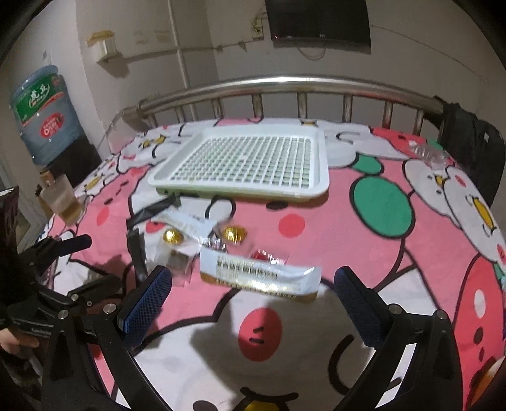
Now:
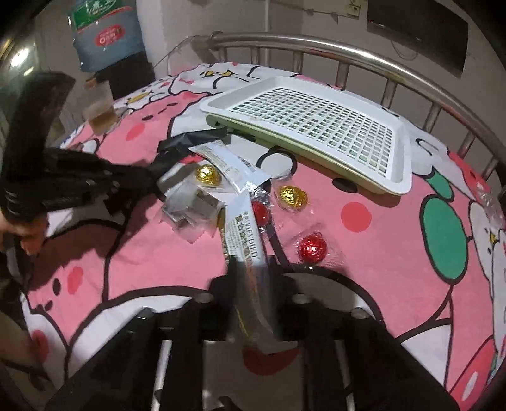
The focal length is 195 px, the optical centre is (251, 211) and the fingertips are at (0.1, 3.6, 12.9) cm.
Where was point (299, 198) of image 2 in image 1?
[237, 233]
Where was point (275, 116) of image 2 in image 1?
[208, 170]
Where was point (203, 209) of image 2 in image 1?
[177, 264]
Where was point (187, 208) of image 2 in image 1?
[166, 265]
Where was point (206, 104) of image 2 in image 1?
[153, 178]
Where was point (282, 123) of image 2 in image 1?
[215, 175]
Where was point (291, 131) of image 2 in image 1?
[223, 181]
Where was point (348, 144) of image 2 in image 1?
[271, 171]
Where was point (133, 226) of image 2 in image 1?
[131, 292]
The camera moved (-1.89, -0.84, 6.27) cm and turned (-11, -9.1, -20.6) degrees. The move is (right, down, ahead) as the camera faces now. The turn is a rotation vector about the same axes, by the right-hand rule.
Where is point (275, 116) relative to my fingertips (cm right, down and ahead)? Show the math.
Match in image 1: (208, 170)
Lens distortion: too large to triangulate
Depth ~ 28.0 cm
Right of the camera ~ 3.9 cm
Down from the camera ~ -15.0 cm
From the fingertips = (right, down, depth) - fingertips = (3.9, -15.0, 28.0) - (0.1, 3.6, 12.9) = (3.8, -18.6, 15.1) cm
Would closing now pinch that exact spot? no
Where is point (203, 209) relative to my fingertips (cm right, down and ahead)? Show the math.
Match in image 1: (177, 264)
Lens distortion: small
With the camera's turn undone = (177, 264) rotated by (11, 9.1, 20.6) degrees = (205, 203)
Shift in y = 203 - 209 = -6 px, too small to triangulate
Depth ~ 16.5 cm
Right of the camera = (x - centre x) * depth / focal length = (203 - 251) * 16.5 / 195 = -4.1 cm
Down from the camera = (y - centre y) * depth / focal length = (209 - 211) * 16.5 / 195 = -0.2 cm
From the fingertips = (right, down, depth) - fingertips = (-4.1, -0.2, 16.5) - (0.1, 3.6, 12.9) = (-4.2, -3.8, 3.6) cm
Would closing now pinch that exact spot? no
